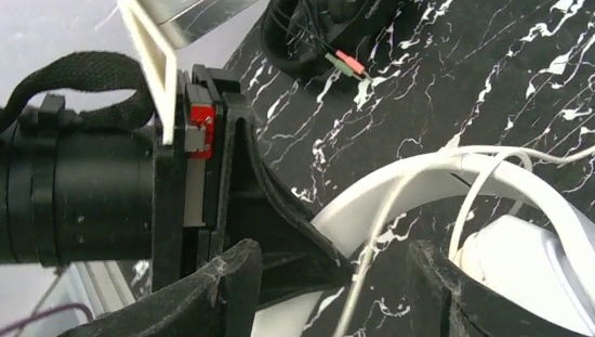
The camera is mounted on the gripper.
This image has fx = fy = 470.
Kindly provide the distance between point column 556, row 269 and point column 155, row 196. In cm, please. Roughly 13.2 cm.
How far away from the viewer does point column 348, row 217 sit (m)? Roughly 0.228 m.
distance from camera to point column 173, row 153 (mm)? Roughly 166 mm.
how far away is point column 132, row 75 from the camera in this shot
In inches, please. Roughly 6.5 in.
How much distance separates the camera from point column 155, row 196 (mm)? Roughly 170 mm.
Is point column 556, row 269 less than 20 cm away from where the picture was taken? Yes.
